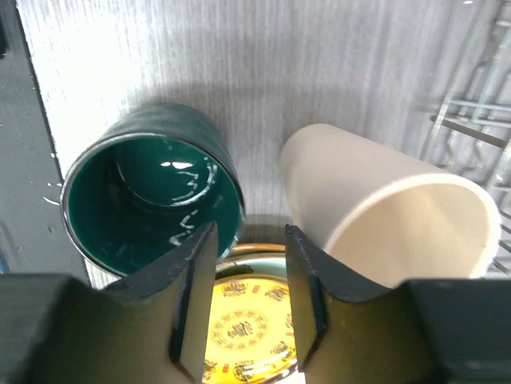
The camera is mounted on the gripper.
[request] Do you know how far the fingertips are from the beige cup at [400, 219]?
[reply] 3.6 inches.
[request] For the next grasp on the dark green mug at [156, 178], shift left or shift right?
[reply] Left.
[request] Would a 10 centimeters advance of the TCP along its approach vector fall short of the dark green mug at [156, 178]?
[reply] No.
